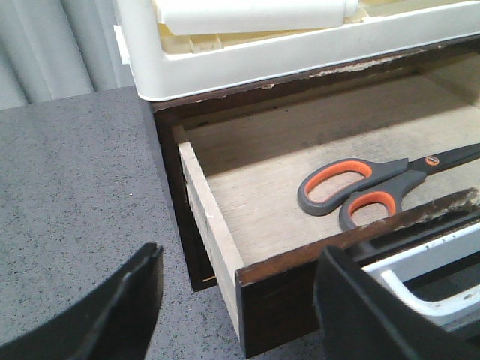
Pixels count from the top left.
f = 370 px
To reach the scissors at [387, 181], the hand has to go right.
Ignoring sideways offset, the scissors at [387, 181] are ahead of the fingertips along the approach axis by 17 centimeters.
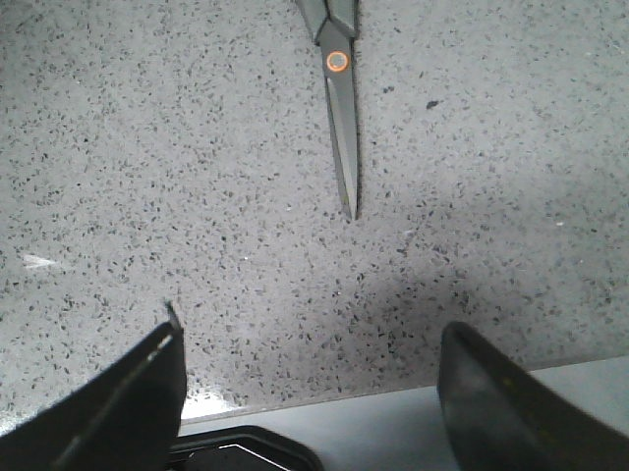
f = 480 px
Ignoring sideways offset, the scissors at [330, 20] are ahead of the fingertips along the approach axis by 18 centimeters.
